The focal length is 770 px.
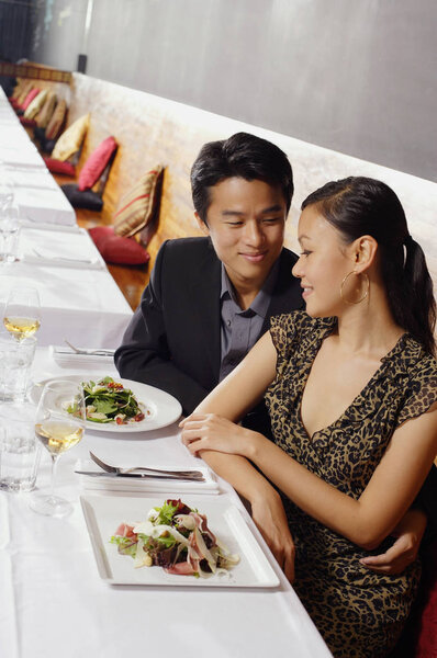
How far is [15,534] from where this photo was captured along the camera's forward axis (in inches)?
46.8

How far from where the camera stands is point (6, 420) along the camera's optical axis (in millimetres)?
1336

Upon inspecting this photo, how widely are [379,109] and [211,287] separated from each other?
1072mm

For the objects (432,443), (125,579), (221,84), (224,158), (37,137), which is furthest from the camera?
(37,137)

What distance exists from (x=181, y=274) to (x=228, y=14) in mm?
2850

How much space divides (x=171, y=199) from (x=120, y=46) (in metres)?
3.41

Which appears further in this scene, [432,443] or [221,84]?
[221,84]

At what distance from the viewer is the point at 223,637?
41.5 inches

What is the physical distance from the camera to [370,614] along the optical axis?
63.4 inches

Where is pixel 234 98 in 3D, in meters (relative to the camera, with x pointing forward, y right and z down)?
(4.34, 0.09, -1.31)

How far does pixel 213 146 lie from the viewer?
218 cm

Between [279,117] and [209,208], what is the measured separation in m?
1.69

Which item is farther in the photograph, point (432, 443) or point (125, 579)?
point (432, 443)

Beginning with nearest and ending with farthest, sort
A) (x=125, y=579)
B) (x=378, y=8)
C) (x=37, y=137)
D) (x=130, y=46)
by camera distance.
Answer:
1. (x=125, y=579)
2. (x=378, y=8)
3. (x=130, y=46)
4. (x=37, y=137)

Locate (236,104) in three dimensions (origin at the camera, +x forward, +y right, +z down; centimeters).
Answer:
(430, 10, -126)

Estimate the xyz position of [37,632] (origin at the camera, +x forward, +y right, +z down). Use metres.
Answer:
(0.98, -0.23, 0.39)

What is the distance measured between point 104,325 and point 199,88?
3056mm

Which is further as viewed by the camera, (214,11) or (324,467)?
(214,11)

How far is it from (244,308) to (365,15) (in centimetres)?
139

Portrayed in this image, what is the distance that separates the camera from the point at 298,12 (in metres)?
3.53

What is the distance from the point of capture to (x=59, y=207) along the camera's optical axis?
13.0ft

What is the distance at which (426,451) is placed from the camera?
1.59 meters

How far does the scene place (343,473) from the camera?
5.47ft
